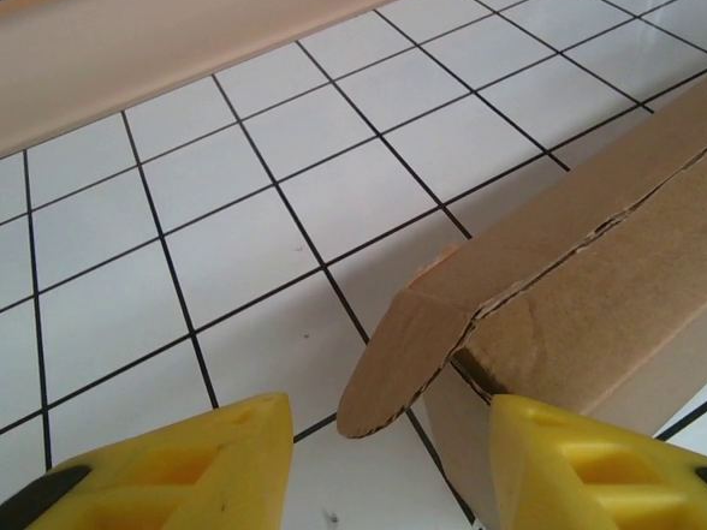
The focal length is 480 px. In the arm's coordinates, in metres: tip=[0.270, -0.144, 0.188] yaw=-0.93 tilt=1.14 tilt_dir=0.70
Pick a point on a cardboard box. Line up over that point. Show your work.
Cardboard box: pixel (602, 302)
Where the gripper would land: below the picture
Error right in the picture ≈ 0.056 m
Error up in the picture ≈ 0.037 m
Picture right, in the arm's axes = (cos(yaw), sin(yaw)) = (cos(-0.93), sin(-0.93)) = (0.598, -0.802)
Picture up, in the arm's axes = (-sin(yaw), cos(yaw)) = (0.802, 0.598)
Move = error right × picture right + error up × picture up = 0.056 × (0.598, -0.802) + 0.037 × (0.802, 0.598) = (0.063, -0.023) m
Target = tip + move = (0.270, -0.144) + (0.063, -0.023) = (0.333, -0.167) m
Distance to move = √(0.063² + (-0.023)²) = 0.067 m
Lined up to begin with (within 0.02 m)? 0.067 ≥ 0.02, so no
